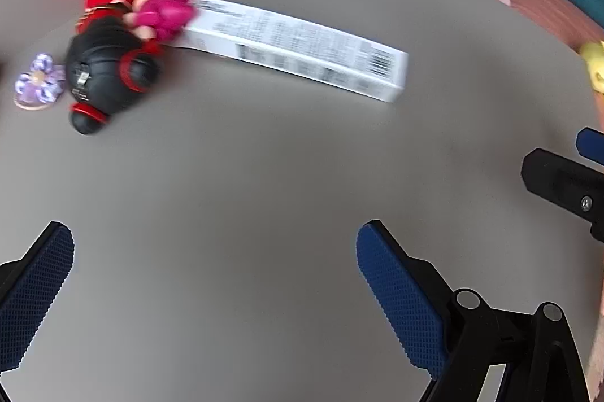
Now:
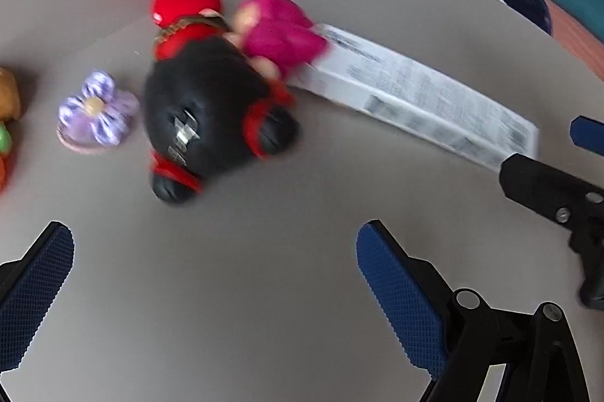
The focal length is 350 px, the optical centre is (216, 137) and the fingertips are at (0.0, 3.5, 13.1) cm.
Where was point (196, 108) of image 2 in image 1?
[89, 61]
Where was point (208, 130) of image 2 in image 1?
[99, 76]
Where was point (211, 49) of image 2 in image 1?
[104, 23]
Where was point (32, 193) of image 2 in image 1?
out of view
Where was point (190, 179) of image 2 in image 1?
[98, 115]
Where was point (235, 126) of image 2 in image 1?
[117, 70]
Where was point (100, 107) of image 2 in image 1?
[42, 77]
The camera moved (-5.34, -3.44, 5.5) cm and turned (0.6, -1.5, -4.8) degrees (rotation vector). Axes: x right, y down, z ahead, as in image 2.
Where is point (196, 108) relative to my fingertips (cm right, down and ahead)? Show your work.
Same point in image 1: (89, 61)
Lens distortion: too large to triangulate
Estimated depth ≈ 12.7 cm
Right of the camera = (x − centre x) × depth / focal length = (196 − 216) × 12.7 / 350 = -0.7 cm
Down from the camera = (y − centre y) × depth / focal length = (108 − 137) × 12.7 / 350 = -1.1 cm
Offset = (right, down, depth) − fingertips = (-0.7, -1.1, 12.7) − (0.0, 3.5, 13.1) = (-0.7, -4.6, -0.4) cm
Would closing now pinch that exact spot? no
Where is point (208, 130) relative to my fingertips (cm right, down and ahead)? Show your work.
Same point in image 1: (99, 76)
Lens distortion: too large to triangulate
Estimated depth ≈ 12.7 cm
Right of the camera = (x − centre x) × depth / focal length = (208 − 216) × 12.7 / 350 = -0.3 cm
Down from the camera = (y − centre y) × depth / focal length = (130 − 137) × 12.7 / 350 = -0.3 cm
Offset = (right, down, depth) − fingertips = (-0.3, -0.3, 12.7) − (0.0, 3.5, 13.1) = (-0.3, -3.8, -0.4) cm
Would closing now pinch that exact spot? no
